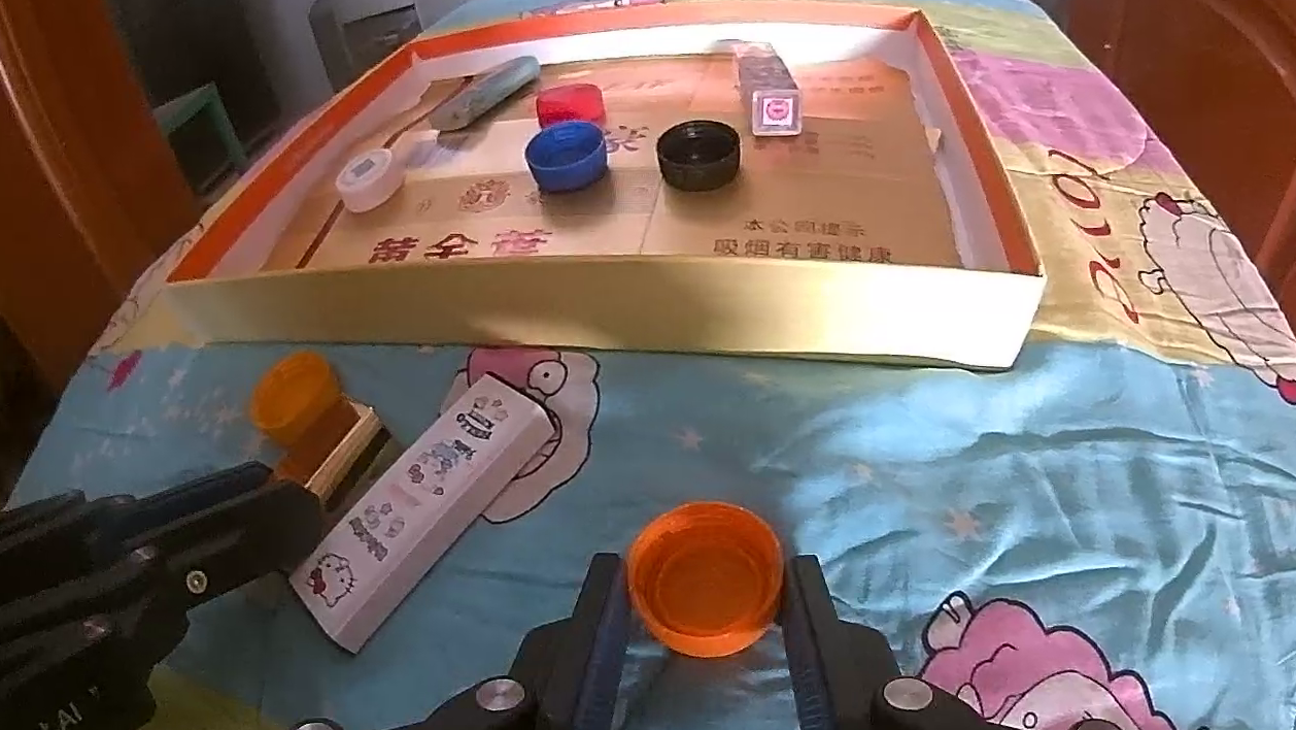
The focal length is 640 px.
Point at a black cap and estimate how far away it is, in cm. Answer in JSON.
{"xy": [696, 151], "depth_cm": 21.8}
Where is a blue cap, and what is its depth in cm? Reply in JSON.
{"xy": [570, 151], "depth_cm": 22.2}
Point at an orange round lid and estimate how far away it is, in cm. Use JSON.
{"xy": [296, 393], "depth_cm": 16.4}
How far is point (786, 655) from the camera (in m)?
0.108
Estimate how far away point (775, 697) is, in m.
0.113
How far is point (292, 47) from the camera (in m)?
1.960
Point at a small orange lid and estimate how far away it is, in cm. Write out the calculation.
Pixel: (708, 565)
Edges: (704, 502), (704, 656)
Apparent span = 656 - 502 = 154 px
Actual span ≈ 3.1 cm
Depth = focal length × actual span / apparent span = 640 × 3.1 / 154 = 12.9 cm
